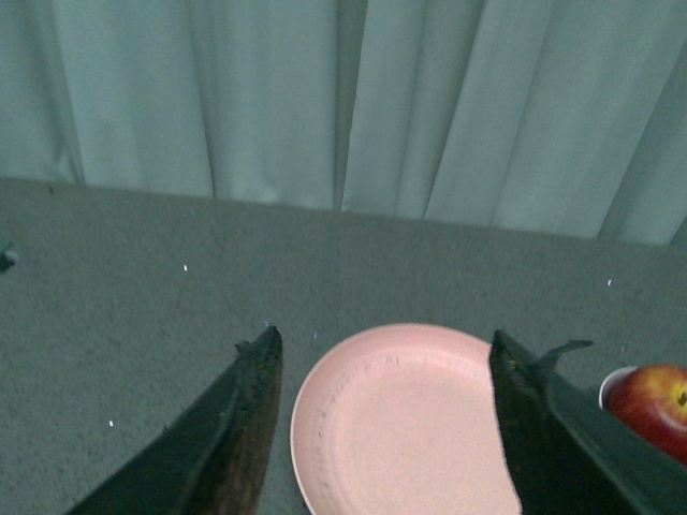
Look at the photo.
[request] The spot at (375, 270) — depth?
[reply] 54.2 centimeters
